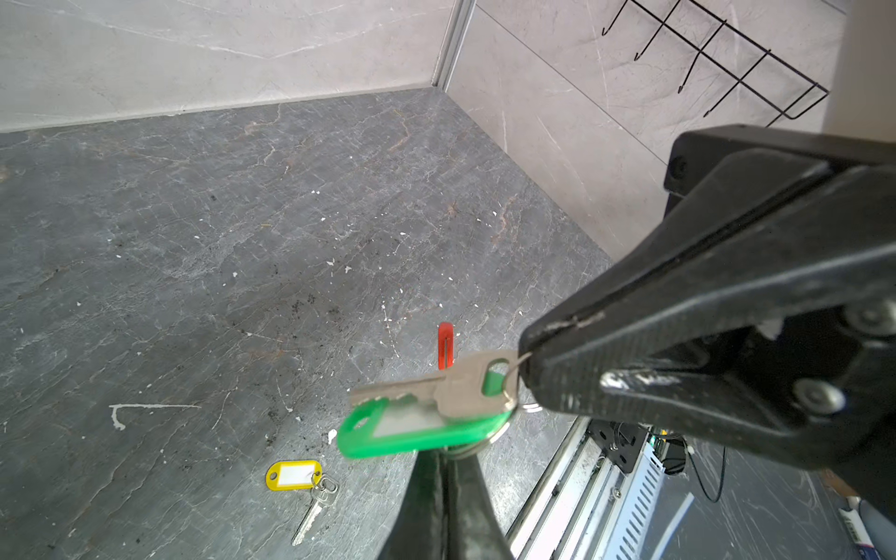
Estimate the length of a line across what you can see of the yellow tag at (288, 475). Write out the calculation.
Physical size ≈ 5.1 cm
Opposite edges: (265, 476), (321, 474)
Size in the image = √((321 − 265)² + (476 − 474)²) = 56 px
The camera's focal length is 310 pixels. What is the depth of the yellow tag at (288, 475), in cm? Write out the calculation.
Distance = focal length × physical size / size in the image = 310 × 5.1 / 56 = 28.2 cm
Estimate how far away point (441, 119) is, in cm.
74.7
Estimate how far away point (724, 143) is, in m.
0.09
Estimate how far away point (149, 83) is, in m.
0.46
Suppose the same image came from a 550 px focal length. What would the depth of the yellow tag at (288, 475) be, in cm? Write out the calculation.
Distance = focal length × physical size / size in the image = 550 × 5.1 / 56 = 50.1 cm
